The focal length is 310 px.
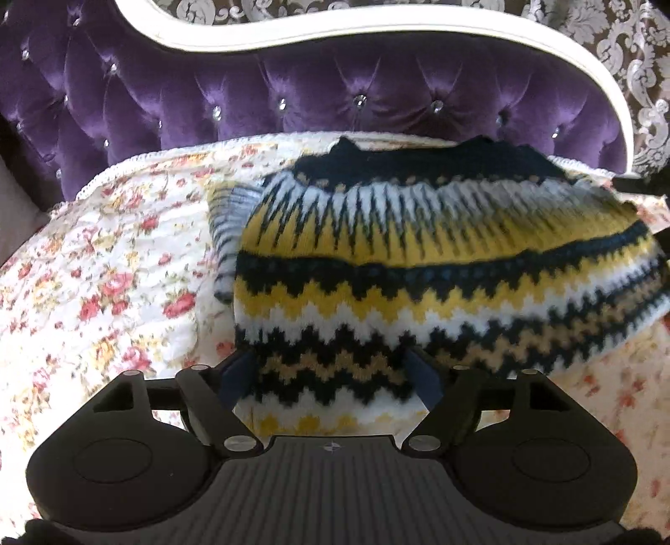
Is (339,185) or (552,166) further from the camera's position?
(552,166)

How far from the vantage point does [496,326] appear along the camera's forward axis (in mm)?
155

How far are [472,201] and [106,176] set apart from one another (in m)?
0.46

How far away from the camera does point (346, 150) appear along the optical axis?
29.6 cm

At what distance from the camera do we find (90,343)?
0.16 m

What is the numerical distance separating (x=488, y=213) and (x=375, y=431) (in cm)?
17.0

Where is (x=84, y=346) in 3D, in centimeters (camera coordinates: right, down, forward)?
(-17.0, 4.6, 16.1)

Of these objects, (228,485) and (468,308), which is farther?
(468,308)

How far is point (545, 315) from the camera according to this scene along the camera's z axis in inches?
6.08

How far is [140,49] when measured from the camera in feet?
0.92

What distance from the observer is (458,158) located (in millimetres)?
282

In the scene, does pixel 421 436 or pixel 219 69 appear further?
pixel 219 69

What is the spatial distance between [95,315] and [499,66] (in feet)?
1.58

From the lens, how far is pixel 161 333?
0.559 ft

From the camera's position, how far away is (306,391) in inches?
5.36

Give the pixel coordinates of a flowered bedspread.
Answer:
(96, 268)

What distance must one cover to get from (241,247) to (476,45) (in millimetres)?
360

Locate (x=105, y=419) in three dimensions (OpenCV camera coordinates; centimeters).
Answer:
(-5.8, 3.6, 5.8)
